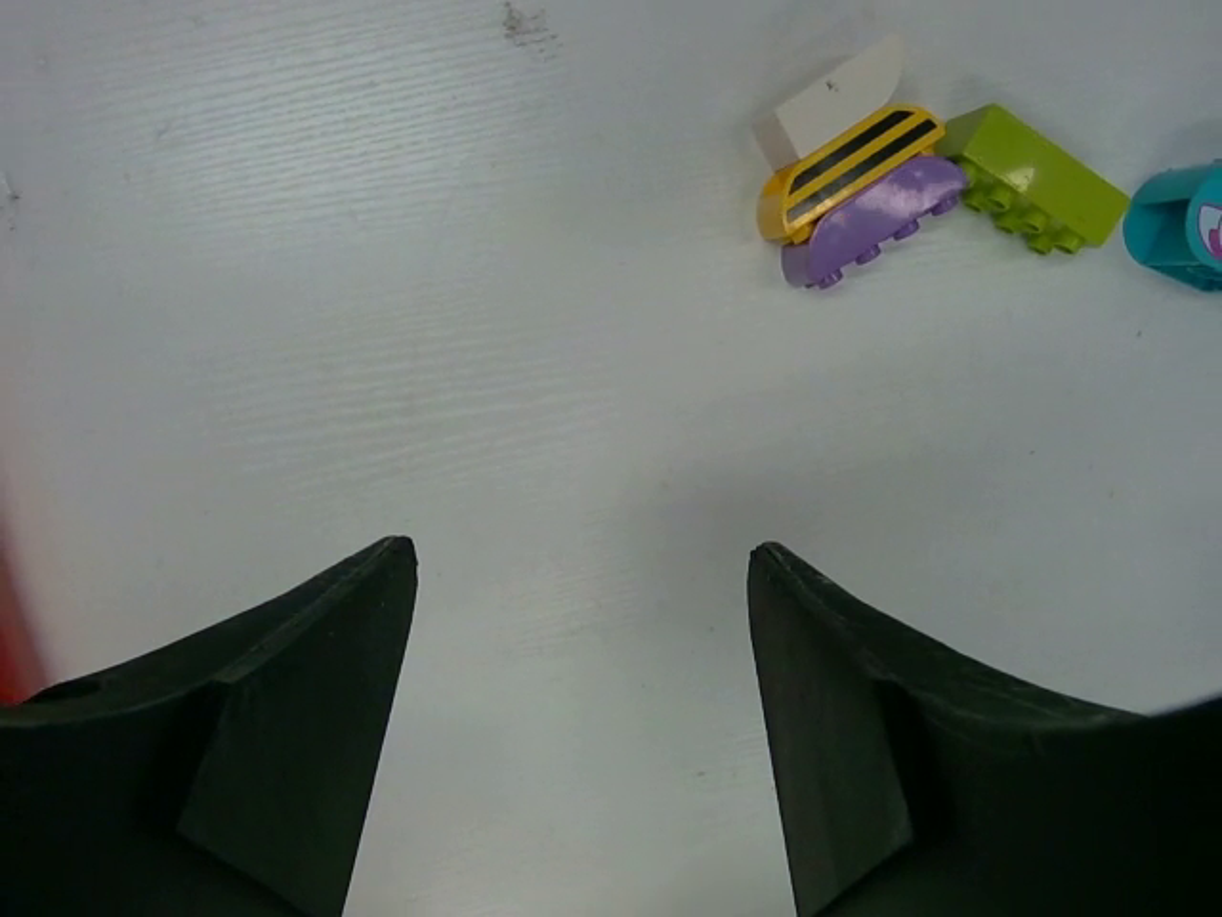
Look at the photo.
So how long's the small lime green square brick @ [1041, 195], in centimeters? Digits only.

6.9

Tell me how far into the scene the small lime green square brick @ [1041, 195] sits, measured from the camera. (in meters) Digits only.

0.257

